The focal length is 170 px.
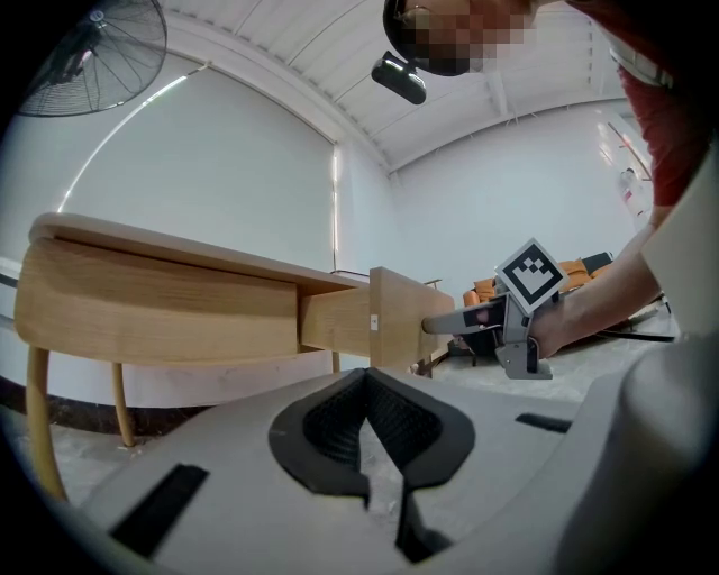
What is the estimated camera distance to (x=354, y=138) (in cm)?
189.1

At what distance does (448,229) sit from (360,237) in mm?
1226

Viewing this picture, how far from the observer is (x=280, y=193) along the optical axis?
108.3 centimetres

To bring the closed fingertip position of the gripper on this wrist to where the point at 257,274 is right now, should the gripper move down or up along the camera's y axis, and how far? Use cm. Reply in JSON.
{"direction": "up", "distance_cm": 6.5}

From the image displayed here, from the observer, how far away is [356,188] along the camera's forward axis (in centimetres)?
156.3

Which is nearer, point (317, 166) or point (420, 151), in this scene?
point (317, 166)

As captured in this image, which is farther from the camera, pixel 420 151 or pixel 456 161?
pixel 420 151

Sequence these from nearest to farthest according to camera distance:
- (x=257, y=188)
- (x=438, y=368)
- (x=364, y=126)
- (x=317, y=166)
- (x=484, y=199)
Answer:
(x=257, y=188) → (x=438, y=368) → (x=317, y=166) → (x=484, y=199) → (x=364, y=126)

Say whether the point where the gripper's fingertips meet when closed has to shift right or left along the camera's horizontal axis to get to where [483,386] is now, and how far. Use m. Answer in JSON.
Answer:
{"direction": "right", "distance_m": 0.593}

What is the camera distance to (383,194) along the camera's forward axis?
210.0cm

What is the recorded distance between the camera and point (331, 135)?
173.2 centimetres

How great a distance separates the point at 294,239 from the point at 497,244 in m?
1.988

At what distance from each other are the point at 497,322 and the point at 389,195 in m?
2.509

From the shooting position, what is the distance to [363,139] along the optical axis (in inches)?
76.44

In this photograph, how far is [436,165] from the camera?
6.938 feet

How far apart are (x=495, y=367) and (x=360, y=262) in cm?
121.3

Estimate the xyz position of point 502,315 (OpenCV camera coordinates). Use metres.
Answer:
(0.161, 0.036, 0.159)

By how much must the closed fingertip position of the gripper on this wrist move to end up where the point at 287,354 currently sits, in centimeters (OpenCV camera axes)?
(-11.3, 4.8, 11.1)

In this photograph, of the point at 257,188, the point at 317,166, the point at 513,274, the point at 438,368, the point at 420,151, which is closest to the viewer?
the point at 513,274

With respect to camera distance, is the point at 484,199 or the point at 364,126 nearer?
the point at 484,199

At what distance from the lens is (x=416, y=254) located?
6.865 feet

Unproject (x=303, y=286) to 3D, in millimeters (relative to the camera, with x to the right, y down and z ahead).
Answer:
(-96, 6, 277)

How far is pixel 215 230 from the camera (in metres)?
0.703

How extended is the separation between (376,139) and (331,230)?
1.916 metres

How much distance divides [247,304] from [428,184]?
8.762 feet

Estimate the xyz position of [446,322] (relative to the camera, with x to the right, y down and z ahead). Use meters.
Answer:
(0.110, 0.051, 0.201)

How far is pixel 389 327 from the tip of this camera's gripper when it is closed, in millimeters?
65
